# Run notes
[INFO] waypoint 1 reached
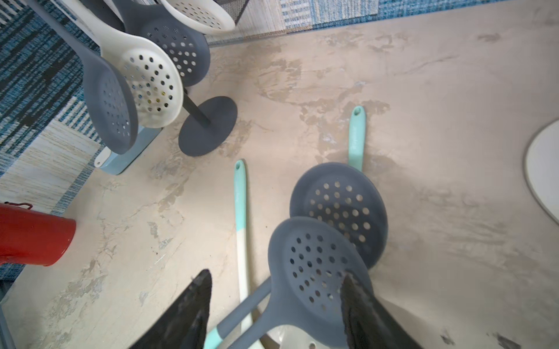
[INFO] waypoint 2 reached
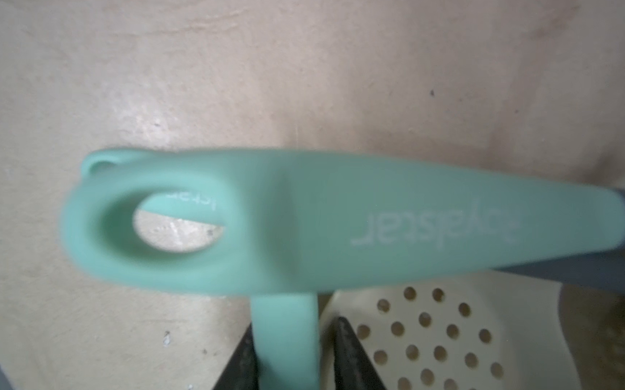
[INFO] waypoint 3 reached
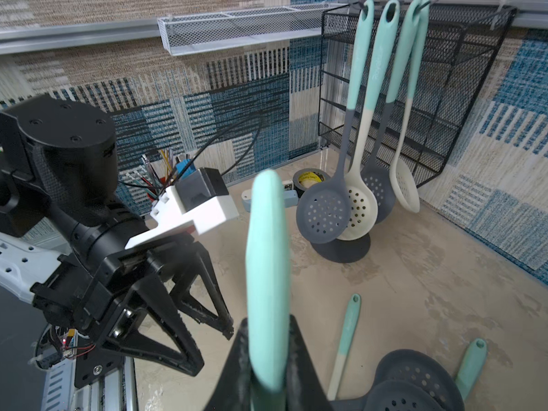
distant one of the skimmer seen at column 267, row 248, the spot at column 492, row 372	the spot at column 492, row 372
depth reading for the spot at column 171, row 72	54.3 cm
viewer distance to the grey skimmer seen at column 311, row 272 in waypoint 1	18.5 cm
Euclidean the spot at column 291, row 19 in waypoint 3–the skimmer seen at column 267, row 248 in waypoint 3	67.8 cm
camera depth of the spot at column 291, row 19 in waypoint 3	57.6 cm
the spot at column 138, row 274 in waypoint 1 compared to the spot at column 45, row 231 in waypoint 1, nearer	the spot at column 138, row 274 in waypoint 1
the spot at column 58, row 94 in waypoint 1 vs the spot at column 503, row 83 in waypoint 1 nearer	the spot at column 503, row 83 in waypoint 1
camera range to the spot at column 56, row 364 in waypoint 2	9.7 cm
